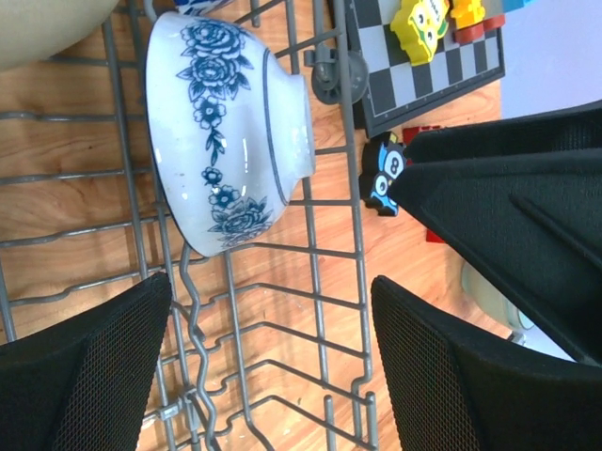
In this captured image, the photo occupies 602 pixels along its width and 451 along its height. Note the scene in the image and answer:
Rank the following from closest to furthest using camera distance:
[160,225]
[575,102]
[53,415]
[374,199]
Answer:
[53,415] → [160,225] → [374,199] → [575,102]

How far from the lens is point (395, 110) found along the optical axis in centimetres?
37.4

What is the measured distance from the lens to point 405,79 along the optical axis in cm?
38.2

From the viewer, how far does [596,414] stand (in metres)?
0.051

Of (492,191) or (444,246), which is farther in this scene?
(444,246)

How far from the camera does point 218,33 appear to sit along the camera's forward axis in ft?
0.533

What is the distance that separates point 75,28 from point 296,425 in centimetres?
31.3

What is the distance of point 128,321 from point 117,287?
134 millimetres

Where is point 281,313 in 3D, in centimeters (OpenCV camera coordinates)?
(-1.6, 6.8, 31.3)

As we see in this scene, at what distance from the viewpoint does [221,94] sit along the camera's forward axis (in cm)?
15.1

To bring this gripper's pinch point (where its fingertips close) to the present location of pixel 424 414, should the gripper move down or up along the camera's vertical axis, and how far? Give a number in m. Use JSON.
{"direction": "down", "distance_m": 0.024}

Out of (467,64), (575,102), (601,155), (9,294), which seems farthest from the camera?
(575,102)

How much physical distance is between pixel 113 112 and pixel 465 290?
46.7 cm

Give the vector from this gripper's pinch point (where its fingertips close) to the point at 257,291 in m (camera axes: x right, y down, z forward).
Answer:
(-0.020, 0.028, 0.146)

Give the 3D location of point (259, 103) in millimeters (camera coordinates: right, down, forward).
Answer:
(-17, -48, 160)

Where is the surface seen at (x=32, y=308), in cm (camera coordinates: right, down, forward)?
(-13.3, 4.1, 19.0)

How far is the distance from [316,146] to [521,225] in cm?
22.4

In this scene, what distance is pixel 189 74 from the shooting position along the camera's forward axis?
150mm

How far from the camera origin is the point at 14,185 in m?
0.182

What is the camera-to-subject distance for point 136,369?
10.8 centimetres

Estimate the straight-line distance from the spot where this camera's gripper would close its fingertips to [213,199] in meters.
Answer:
0.040

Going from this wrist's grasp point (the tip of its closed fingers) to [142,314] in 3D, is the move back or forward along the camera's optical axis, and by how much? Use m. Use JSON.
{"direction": "back", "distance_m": 0.036}

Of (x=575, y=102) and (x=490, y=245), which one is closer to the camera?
(x=490, y=245)

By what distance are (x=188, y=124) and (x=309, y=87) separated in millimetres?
195

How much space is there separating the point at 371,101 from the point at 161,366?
26.1cm

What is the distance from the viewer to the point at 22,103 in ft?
0.599

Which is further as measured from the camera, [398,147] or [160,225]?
[398,147]
